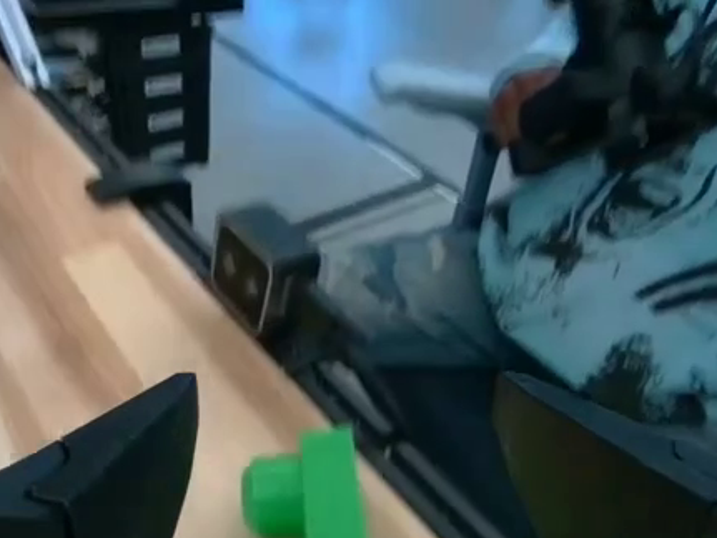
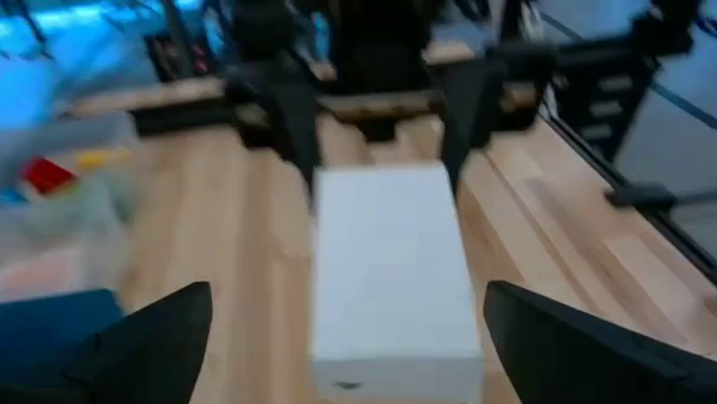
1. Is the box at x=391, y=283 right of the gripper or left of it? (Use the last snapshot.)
right
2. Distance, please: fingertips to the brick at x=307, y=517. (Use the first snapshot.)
around 2.7 inches
